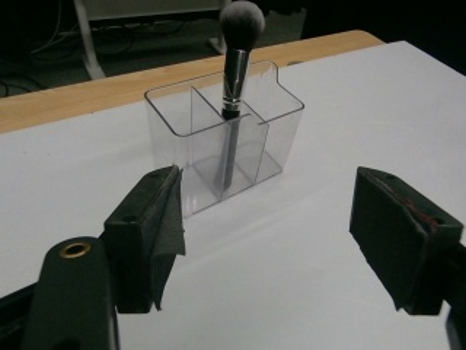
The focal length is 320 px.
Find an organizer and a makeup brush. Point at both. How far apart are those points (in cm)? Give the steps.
Organizer: at (187, 149), depth ≈ 22.9 cm
Makeup brush: at (242, 19), depth ≈ 24.4 cm
Difference across the image ≈ 10.9 cm
Depth difference = 24.4 − 22.9 = 1.5 cm
Total distance = √(difference across the image² + depth difference²) = √(10.9² + 1.5²) = 11.0 cm
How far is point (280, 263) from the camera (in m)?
0.273
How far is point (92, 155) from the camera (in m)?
0.330
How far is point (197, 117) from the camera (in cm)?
27.1
